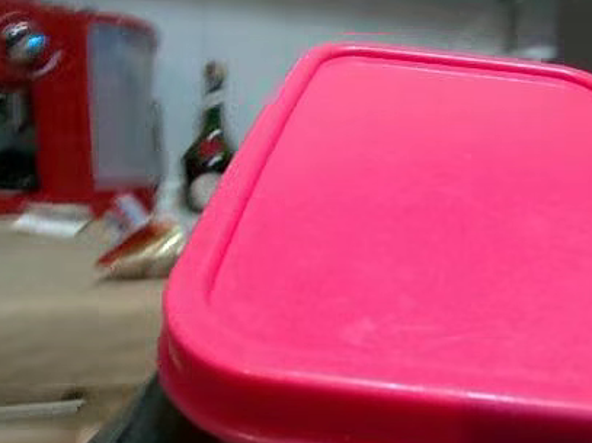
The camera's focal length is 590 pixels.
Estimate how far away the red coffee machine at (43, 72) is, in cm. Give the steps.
Actual size ≈ 25.8 cm
Opposite edges: (40, 1), (50, 201)
Size in pixels = sqrt((50 - 40)^2 + (201 - 1)^2) = 200 px
Depth = focal length * actual size / size in pixels = 590 * 25.8 / 200 = 76.1 cm
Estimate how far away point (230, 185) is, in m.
0.068
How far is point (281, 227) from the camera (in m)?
0.064
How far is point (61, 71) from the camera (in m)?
0.772
